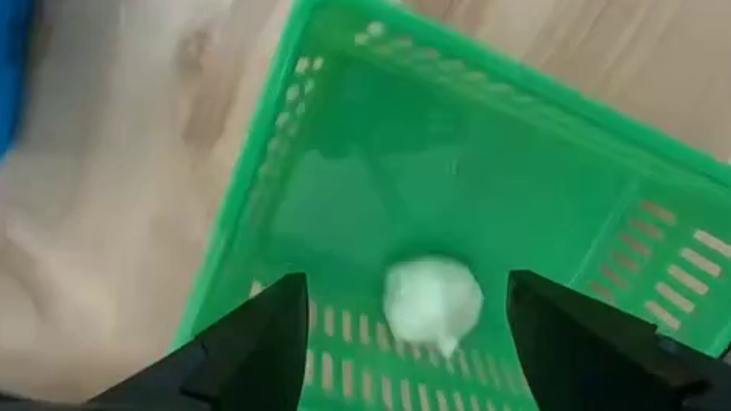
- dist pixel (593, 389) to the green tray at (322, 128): 119 millimetres.
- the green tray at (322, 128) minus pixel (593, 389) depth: 95 millimetres.
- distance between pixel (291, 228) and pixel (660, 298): 129 millimetres.
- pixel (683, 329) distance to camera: 160 millimetres.
